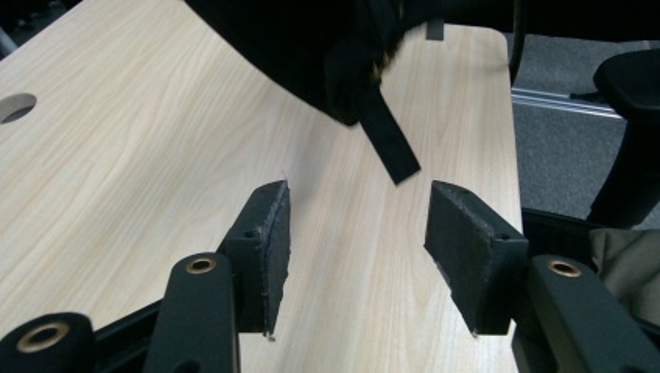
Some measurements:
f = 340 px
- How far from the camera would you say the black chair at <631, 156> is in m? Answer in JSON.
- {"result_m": 0.410}
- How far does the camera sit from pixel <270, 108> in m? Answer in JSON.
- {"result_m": 0.348}
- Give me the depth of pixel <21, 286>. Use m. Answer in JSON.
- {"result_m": 0.247}
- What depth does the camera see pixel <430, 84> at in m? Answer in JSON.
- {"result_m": 0.359}
